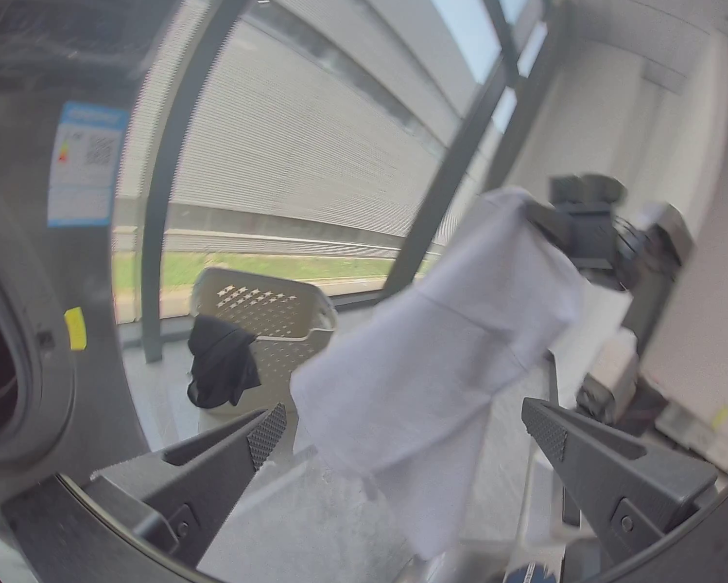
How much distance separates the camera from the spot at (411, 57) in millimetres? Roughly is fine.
832 mm
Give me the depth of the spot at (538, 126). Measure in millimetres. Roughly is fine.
1502 mm
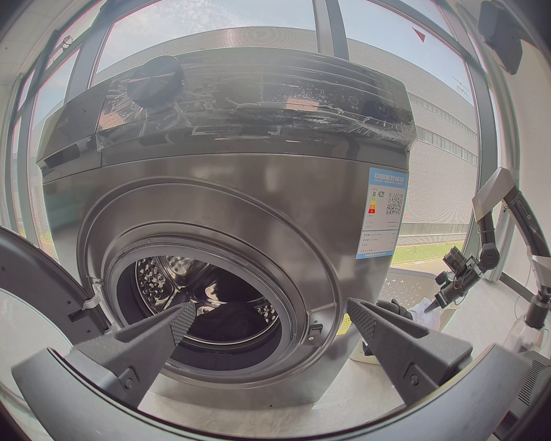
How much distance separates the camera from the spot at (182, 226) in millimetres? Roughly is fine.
155 mm
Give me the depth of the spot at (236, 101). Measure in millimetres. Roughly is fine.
113 mm
